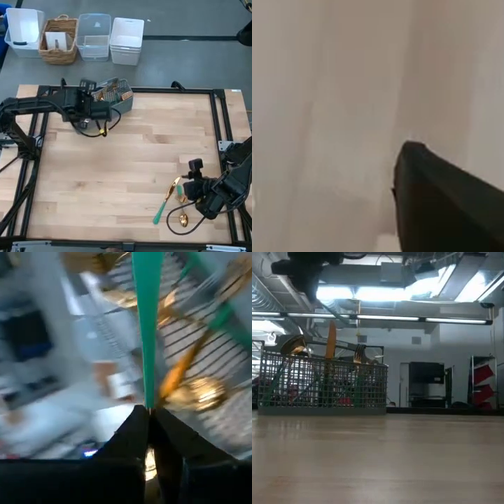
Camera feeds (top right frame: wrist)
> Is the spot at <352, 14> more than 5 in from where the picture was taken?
yes
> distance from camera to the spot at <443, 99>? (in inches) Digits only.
11.6
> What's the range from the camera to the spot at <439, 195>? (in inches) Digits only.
3.3
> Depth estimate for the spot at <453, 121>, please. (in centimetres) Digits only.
29.9
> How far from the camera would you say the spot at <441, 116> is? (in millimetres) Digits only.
294
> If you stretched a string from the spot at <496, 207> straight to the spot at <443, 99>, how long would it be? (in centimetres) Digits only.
21.6
